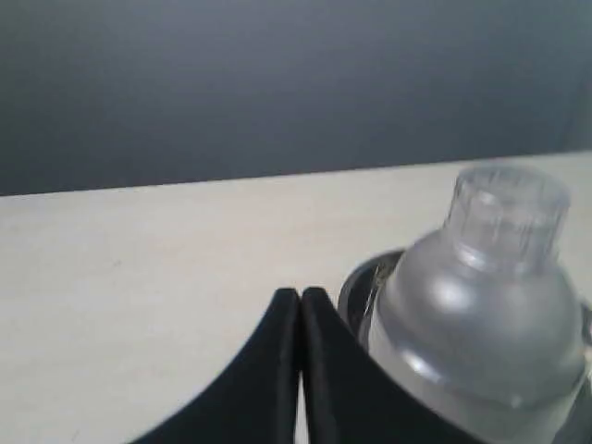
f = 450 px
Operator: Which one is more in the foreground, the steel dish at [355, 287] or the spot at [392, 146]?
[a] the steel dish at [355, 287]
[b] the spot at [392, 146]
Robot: a
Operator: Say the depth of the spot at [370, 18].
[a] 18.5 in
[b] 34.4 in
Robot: b
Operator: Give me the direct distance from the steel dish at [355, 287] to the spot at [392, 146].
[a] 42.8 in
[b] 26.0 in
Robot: b
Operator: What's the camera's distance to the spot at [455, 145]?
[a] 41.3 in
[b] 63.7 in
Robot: a
